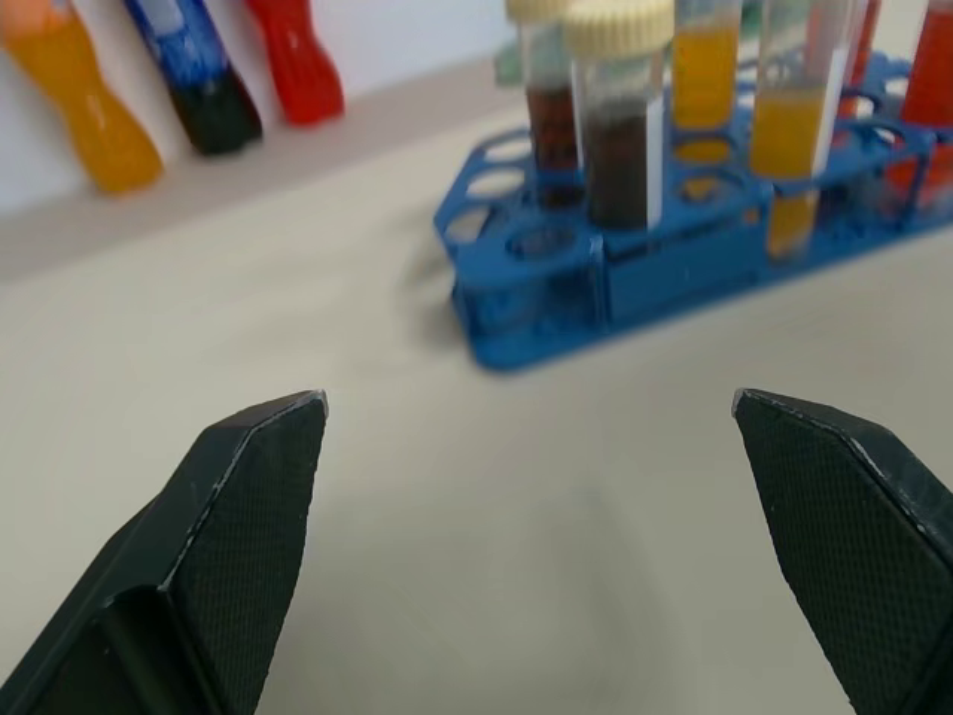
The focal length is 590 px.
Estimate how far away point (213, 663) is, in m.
0.061
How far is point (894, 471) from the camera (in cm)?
6.8
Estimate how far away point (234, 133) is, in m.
0.522
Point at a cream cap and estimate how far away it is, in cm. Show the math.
Location: (603, 29)
Opposite edges: (566, 29), (673, 29)
Apparent size = 673 − 566 = 107 px
Physical size ≈ 3.3 cm
Distance = focal length × physical size / apparent size = 590 × 3.3 / 107 = 18.2 cm
